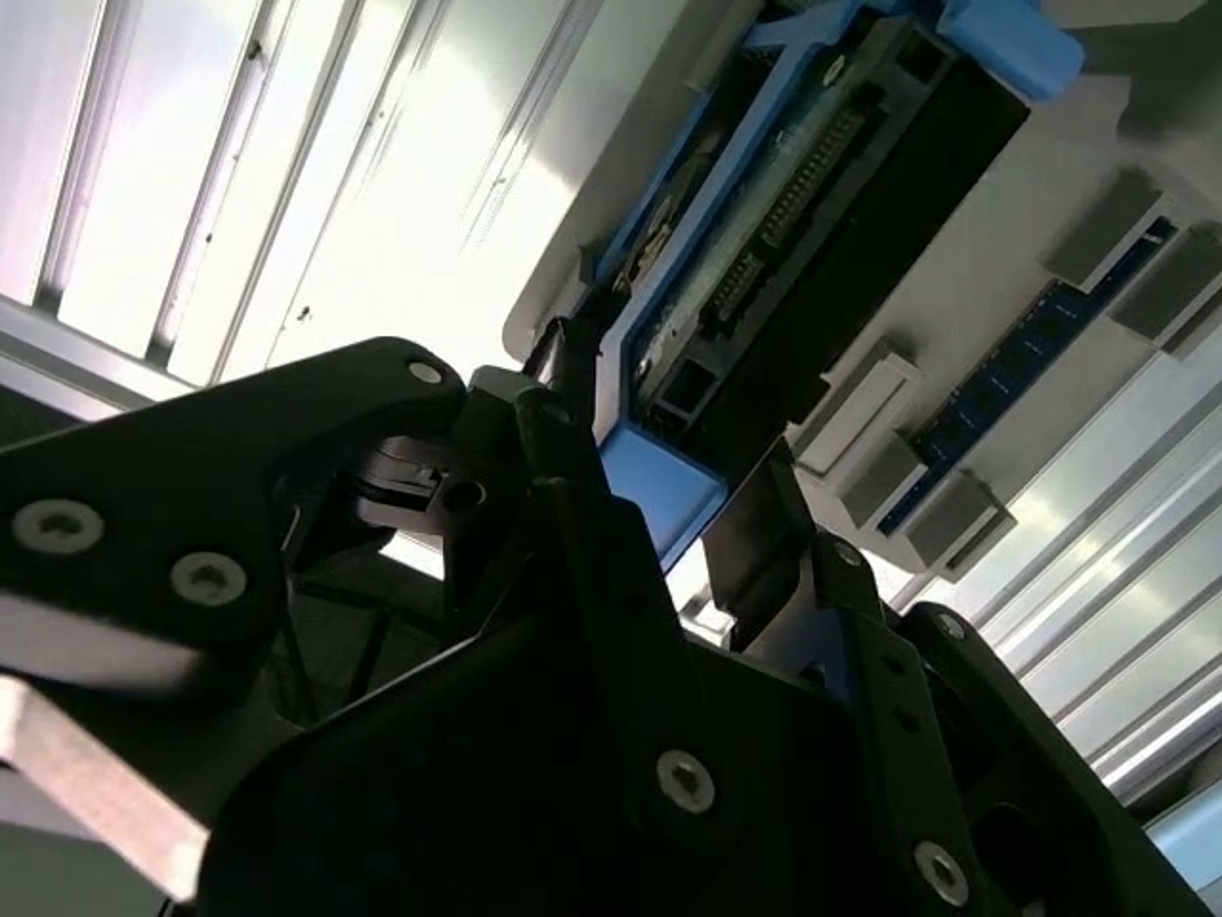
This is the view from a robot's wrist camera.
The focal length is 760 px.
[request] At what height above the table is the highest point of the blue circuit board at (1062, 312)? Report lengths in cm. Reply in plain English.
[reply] Its top is 3.0 cm up.
